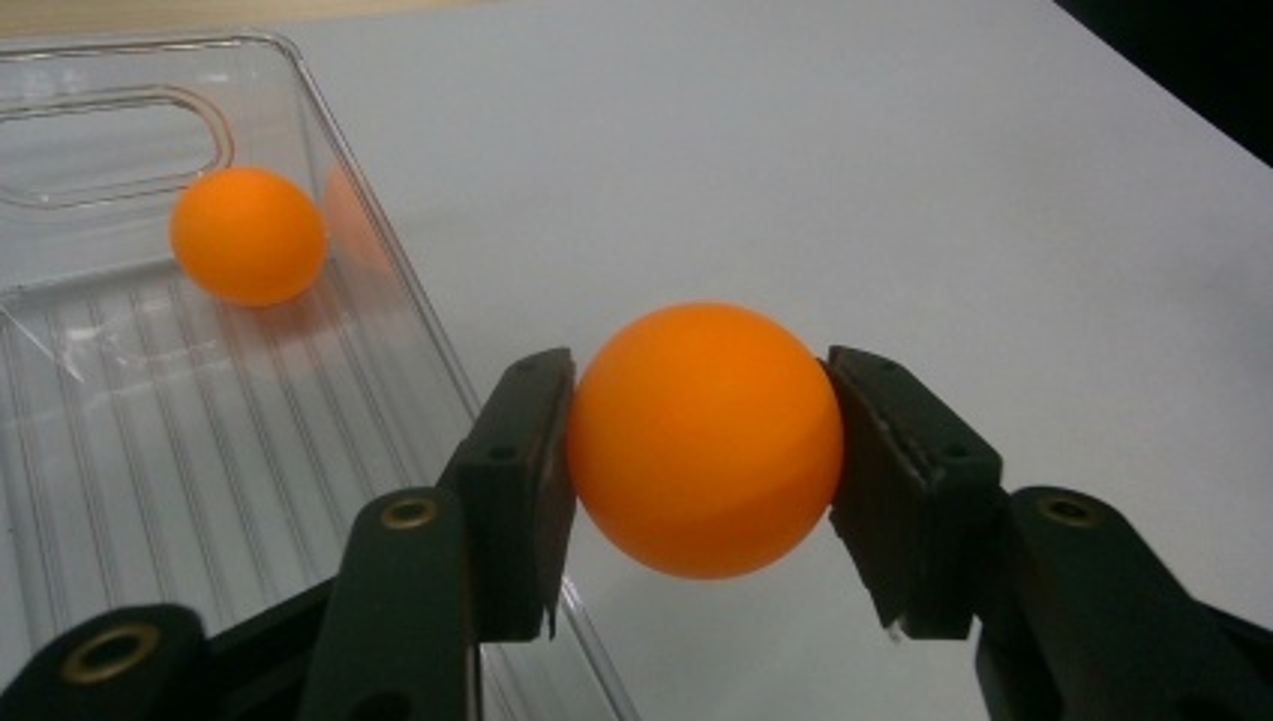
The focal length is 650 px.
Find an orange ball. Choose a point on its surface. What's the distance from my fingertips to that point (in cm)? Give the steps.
Where the fingertips would meet: at (692, 404), depth ≈ 11.4 cm
Orange ball: at (244, 232), depth ≈ 17.8 cm
Forward = object depth - fingertip depth = 17.8 - 11.4 = 6.4 cm
Right of the fingertips ≈ -11.7 cm
Down from the fingertips ≈ -4.3 cm
Straight-line distance = sqrt(forward^2 + right^2 + down^2) = sqrt(6.4^2 + (-11.7)^2 + (-4.3)^2) = 14.0 cm
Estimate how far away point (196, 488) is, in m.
0.173
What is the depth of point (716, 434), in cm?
6.8
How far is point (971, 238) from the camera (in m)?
0.323
